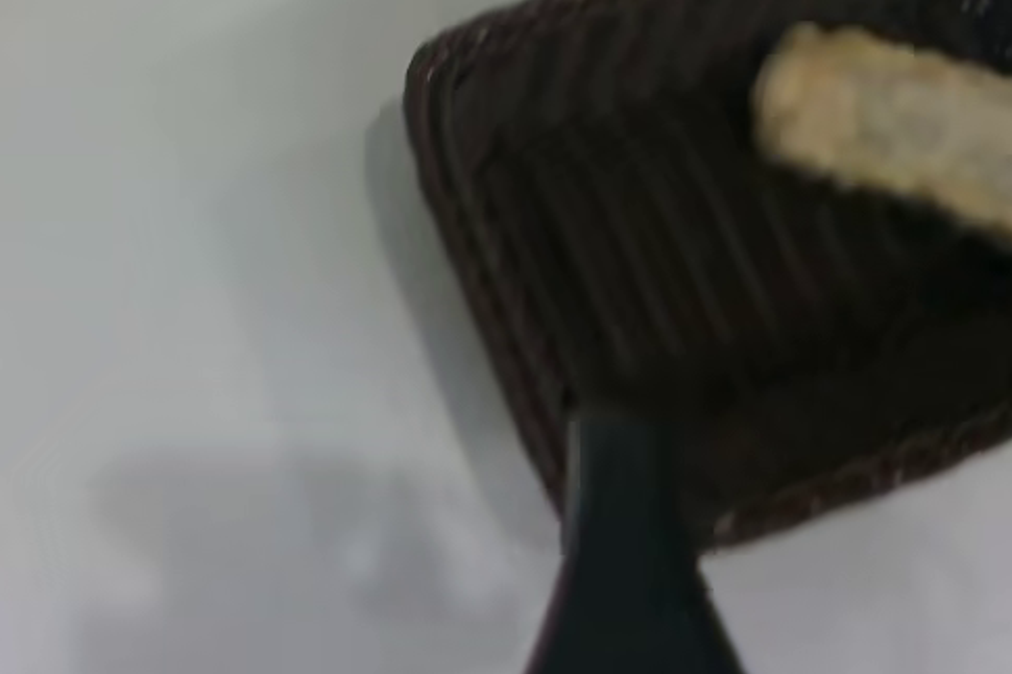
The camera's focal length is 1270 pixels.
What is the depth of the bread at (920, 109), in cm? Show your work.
Actual size ≈ 5.8 cm
Endpoints: (891, 194), (940, 54)
Apparent size = √((940 − 891)² + (194 − 54)²) = 148 px
Depth = focal length × actual size / apparent size = 1270 × 5.8 / 148 = 49.8 cm
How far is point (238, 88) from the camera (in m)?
0.54
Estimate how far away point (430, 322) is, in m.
0.53
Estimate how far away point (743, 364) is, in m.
0.52
